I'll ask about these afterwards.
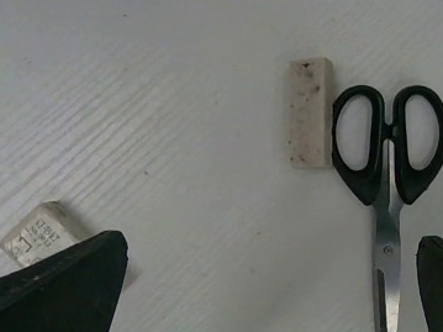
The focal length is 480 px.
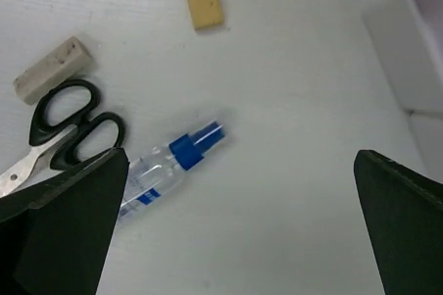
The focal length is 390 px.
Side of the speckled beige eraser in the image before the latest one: right.
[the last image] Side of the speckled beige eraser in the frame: left.
